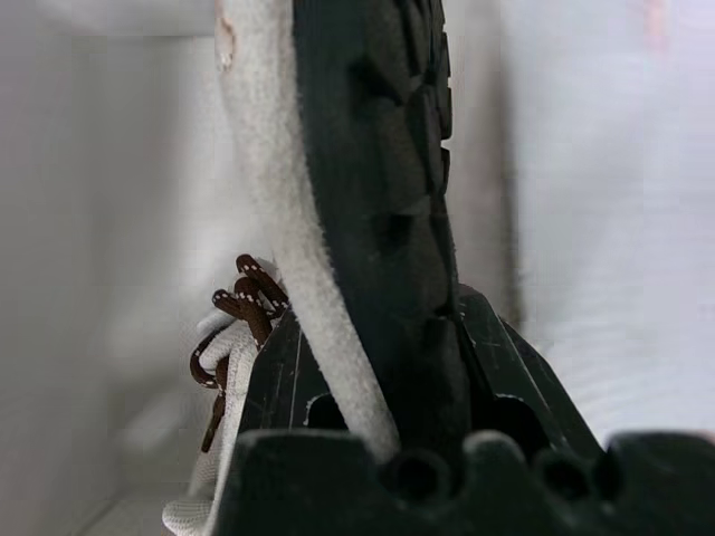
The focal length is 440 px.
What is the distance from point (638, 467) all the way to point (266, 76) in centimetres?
7.0

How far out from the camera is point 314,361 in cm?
6.9

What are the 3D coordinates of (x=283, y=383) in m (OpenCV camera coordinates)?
(-0.011, 0.018, 0.066)

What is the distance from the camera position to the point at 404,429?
0.061m

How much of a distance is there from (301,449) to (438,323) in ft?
0.083

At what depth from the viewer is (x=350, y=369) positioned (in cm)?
5.9

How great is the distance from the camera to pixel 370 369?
0.194ft

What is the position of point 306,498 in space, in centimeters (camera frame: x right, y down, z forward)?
(-0.6, 2.8, 5.2)

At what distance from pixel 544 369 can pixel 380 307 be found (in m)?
0.030

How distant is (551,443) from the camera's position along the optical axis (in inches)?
2.38

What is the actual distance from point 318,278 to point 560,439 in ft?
0.132

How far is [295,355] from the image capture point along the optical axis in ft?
0.233

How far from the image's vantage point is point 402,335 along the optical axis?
60mm

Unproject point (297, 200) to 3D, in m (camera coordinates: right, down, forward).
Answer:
(-0.007, -0.008, 0.058)

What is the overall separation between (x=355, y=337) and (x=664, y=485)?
0.042 m

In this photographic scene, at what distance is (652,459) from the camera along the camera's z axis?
5.7 cm

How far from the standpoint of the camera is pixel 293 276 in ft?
0.193
